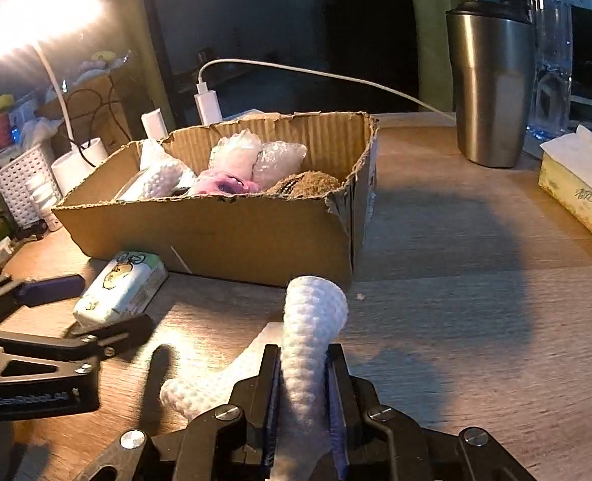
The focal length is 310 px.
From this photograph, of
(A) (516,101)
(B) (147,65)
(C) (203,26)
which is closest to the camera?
(A) (516,101)

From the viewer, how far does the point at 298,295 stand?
4.68 inches

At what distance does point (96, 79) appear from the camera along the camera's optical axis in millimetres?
364

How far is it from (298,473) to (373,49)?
0.931m

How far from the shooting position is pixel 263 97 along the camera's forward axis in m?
0.766

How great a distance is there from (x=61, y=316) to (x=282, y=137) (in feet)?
0.783

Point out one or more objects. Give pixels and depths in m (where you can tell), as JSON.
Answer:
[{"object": "steel tumbler", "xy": [491, 87], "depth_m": 0.213}, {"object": "white textured cloth", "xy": [311, 335], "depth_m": 0.109}, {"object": "water bottle", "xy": [552, 56]}]

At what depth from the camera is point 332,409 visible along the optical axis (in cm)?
8.1

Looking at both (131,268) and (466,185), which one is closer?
(131,268)

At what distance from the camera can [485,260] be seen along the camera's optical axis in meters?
0.170

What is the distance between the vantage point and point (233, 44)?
2.170 feet

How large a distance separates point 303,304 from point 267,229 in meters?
0.047

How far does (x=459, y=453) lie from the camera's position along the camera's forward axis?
55 millimetres

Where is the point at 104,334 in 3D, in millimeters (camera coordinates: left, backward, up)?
(97, -130, -44)

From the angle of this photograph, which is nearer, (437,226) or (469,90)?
(437,226)

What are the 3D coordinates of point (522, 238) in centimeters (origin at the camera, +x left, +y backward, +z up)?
(-15.9, -17.8, 0.6)

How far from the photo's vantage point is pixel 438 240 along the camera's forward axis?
194 mm

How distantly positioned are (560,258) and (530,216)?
5.0 centimetres
